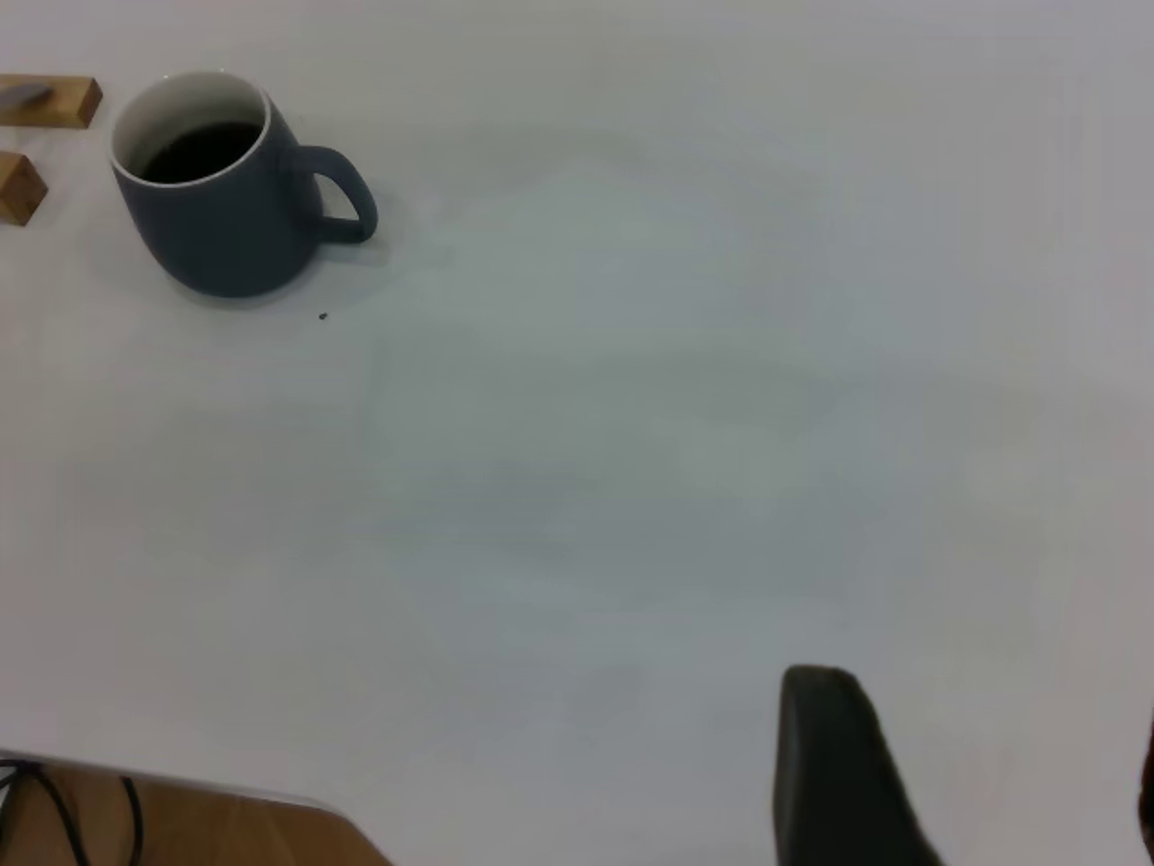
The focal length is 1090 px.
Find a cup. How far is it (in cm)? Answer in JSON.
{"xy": [224, 217], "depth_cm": 55.0}
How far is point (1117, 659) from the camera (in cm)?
48.6
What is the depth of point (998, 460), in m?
0.537
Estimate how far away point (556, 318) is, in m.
0.590
